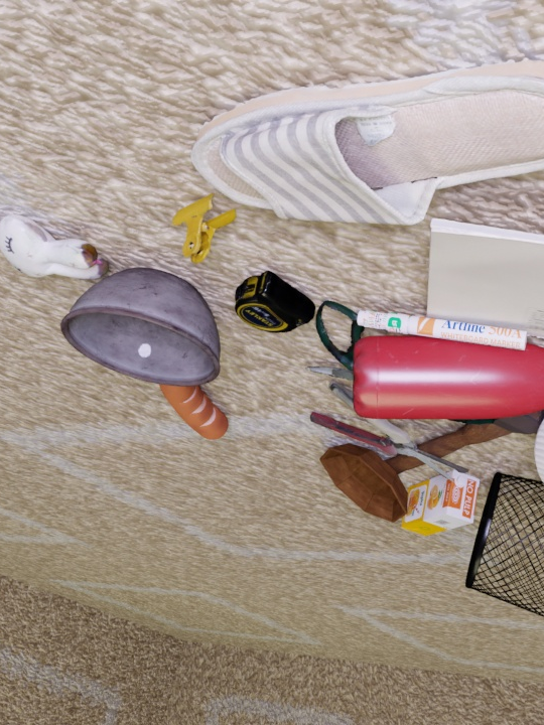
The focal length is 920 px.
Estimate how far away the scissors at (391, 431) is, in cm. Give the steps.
Edge pixels: (311, 416), (467, 471)
Real size parallel to the image plane ≈ 18.5 cm
Apparent size = √((467 − 311)² + (471 − 416)²) = 165 px
Depth = focal length × real size ÷ apparent size = 920 × 18.5 ÷ 165 = 103.2 cm
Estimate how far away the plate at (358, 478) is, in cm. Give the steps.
Edge pixels: (328, 448), (404, 514)
Real size parallel to the image plane ≈ 12.6 cm
Apparent size = √((404 − 328)² + (514 − 448)²) = 101 px
Depth = focal length × real size ÷ apparent size = 920 × 12.6 ÷ 101 = 114.8 cm
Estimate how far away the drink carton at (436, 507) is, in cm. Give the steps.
Edge pixels: (408, 503), (476, 503)
Real size parallel to the image plane ≈ 8.8 cm
Apparent size = 476 − 408 = 68 px
Depth = focal length × real size ÷ apparent size = 920 × 8.8 ÷ 68 = 119.1 cm
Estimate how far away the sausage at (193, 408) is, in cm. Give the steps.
Edge pixels: (168, 384), (218, 439)
Real size parallel to the image plane ≈ 8.4 cm
Apparent size = √((218 − 168)² + (439 − 384)²) = 74 px
Depth = focal length × real size ÷ apparent size = 920 × 8.4 ÷ 74 = 104.4 cm
